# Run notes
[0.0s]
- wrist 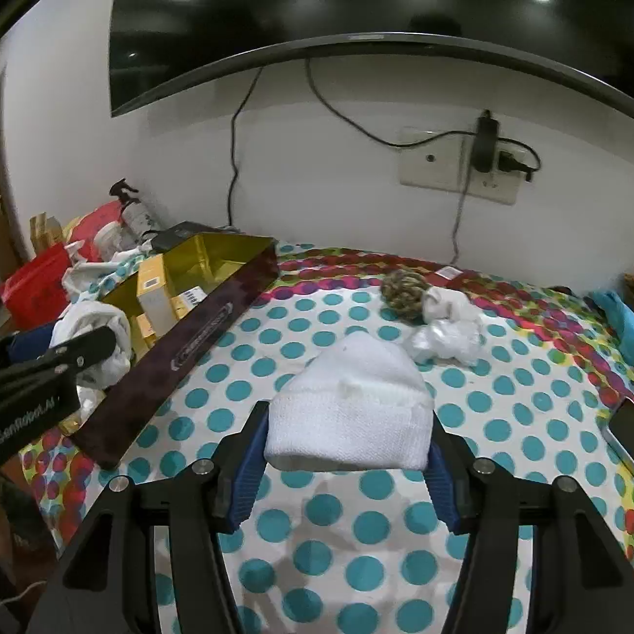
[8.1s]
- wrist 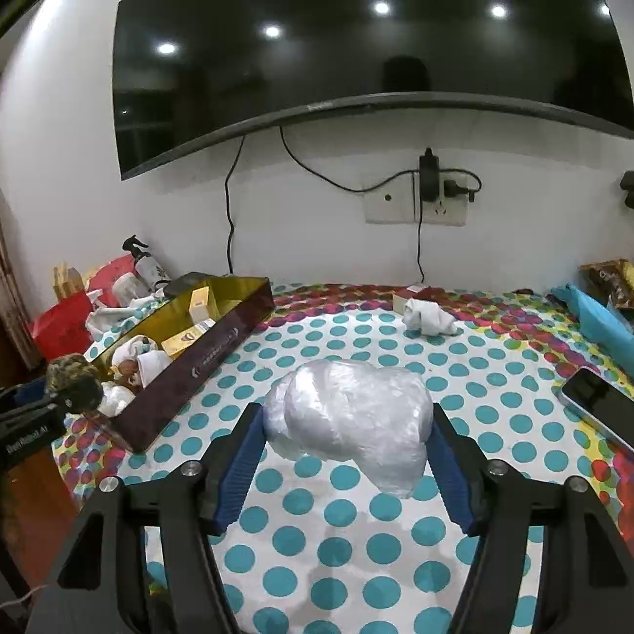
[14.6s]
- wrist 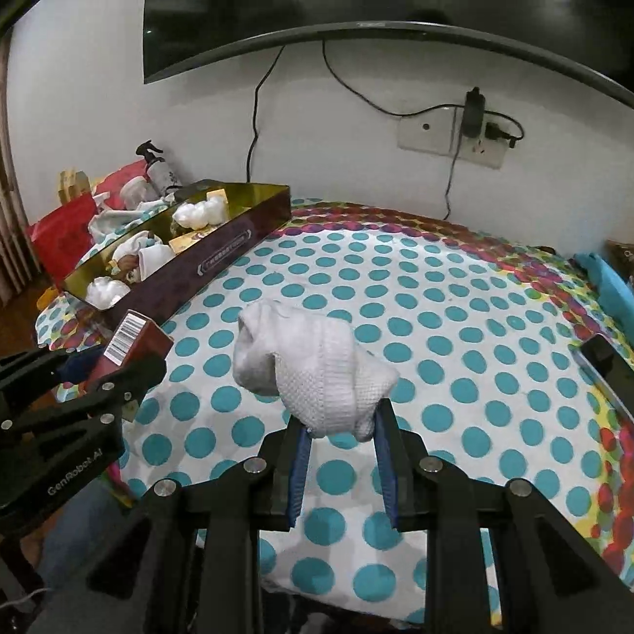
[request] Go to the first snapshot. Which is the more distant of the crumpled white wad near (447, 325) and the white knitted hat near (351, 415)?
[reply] crumpled white wad
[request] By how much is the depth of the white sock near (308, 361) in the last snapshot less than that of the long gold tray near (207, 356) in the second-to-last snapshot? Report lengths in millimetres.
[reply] 244
